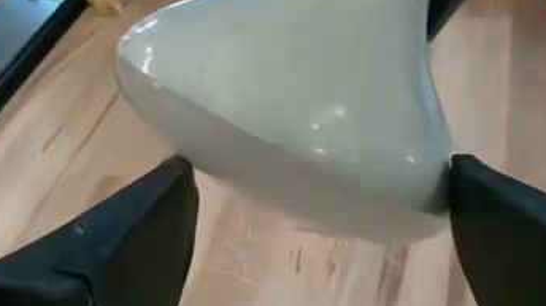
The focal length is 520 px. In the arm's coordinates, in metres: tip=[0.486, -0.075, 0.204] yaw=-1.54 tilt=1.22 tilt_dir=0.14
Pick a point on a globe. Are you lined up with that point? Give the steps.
Globe: at (291, 108)
Spot straight below the gripper: (310, 185)
Error right in the picture ≈ 0.002 m
Error up in the picture ≈ -0.001 m
Picture right, in the arm's axes = (cos(yaw), sin(yaw)) = (cos(-1.54), sin(-1.54)) = (0.031, -1.000)
Picture up, in the arm's axes = (-sin(yaw), cos(yaw)) = (1.000, 0.031)
Move = error right × picture right + error up × picture up = 0.002 × (0.031, -1.000) + (-0.001) × (1.000, 0.031) = (-0.001, -0.002) m
Goal = tip + move = (0.486, -0.075) + (-0.001, -0.002) = (0.485, -0.077) m
Length of the move = √((-0.001)² + (-0.002)²) = 0.002 m
Lined up (within 0.02 m)? 0.002 < 0.02, so yes
